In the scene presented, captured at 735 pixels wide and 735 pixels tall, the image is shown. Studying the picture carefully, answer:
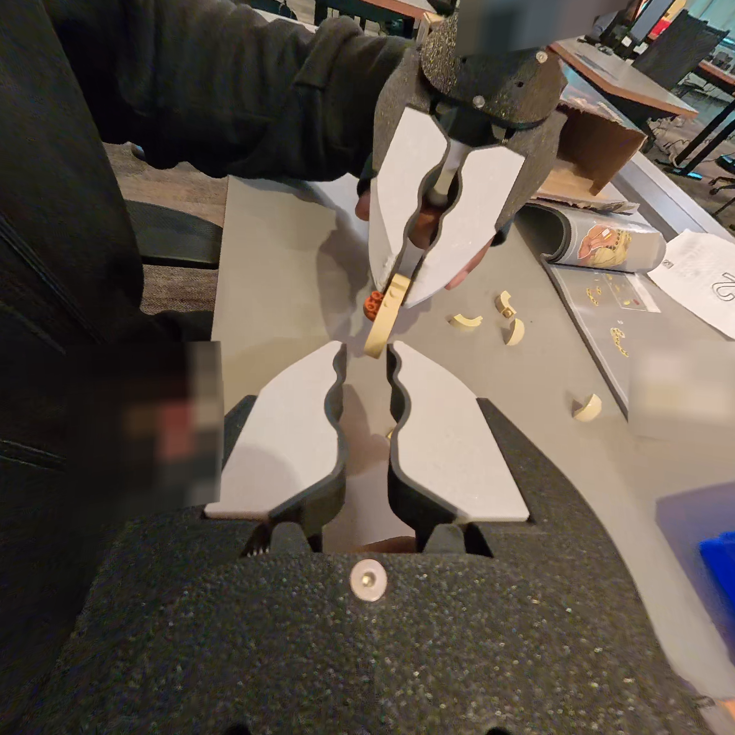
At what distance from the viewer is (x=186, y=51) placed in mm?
220

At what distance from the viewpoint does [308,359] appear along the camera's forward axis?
0.111 meters

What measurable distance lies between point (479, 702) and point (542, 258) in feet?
1.207

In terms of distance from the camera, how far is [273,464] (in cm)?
7.3

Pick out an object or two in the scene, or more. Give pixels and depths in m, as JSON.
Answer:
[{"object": "open booklet", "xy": [608, 294], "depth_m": 0.317}]

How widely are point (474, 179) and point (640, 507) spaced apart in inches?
9.00

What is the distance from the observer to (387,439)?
0.611 feet

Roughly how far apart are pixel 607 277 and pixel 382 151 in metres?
0.313

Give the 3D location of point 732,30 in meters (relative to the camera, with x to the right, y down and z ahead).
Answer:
(4.918, -4.536, 4.155)

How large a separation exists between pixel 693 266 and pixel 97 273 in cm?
58.2

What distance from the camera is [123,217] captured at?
0.631ft

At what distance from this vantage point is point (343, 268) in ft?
0.832

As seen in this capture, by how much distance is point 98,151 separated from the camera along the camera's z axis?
16.7cm

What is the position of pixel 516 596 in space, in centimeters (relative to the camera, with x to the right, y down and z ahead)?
(2.3, 3.6, 4.8)

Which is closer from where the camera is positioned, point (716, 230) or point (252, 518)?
point (252, 518)

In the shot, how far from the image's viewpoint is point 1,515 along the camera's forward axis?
10.9 centimetres

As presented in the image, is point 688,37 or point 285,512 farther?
point 688,37

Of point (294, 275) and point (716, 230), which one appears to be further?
point (716, 230)
